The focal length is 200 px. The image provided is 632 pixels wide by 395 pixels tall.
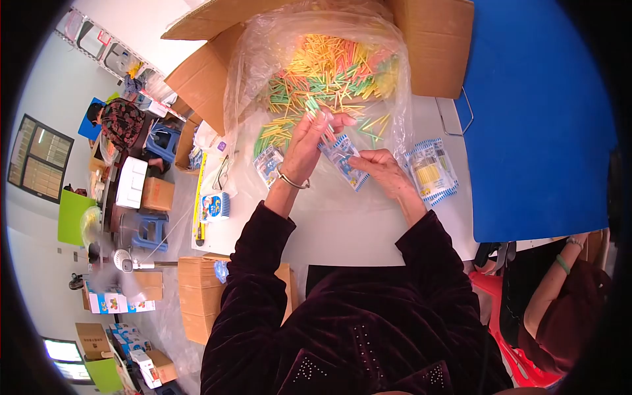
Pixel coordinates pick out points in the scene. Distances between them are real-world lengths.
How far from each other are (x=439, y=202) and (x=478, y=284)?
0.799 m

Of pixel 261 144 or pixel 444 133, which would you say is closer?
pixel 444 133

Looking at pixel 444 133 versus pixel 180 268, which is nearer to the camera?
pixel 444 133

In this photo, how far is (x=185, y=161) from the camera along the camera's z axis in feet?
3.629

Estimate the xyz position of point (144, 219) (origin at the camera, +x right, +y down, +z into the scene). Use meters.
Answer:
(-1.599, 0.215, 1.385)

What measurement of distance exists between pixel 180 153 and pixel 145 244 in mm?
1422

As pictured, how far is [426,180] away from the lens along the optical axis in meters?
0.349

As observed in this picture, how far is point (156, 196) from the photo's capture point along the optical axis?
1386mm

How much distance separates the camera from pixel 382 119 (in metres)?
0.429

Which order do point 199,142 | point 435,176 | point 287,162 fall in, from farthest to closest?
point 199,142 > point 435,176 > point 287,162

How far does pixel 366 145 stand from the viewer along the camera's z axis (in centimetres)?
42.9

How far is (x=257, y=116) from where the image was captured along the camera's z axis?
50.6 cm

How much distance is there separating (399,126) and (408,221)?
0.624 ft

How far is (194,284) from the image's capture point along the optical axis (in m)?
0.634

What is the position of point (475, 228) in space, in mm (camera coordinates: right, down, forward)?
(322, 64, 309)

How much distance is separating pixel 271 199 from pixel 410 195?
9.11 inches

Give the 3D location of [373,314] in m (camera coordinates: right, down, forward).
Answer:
(0.081, 0.166, 0.242)

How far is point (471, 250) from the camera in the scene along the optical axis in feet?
1.049

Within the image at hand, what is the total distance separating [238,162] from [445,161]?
0.506 m

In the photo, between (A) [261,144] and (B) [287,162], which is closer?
(B) [287,162]

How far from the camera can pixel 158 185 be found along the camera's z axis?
1419 millimetres

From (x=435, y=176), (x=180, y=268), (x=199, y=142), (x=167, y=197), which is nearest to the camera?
(x=435, y=176)

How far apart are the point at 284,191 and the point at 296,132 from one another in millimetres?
96
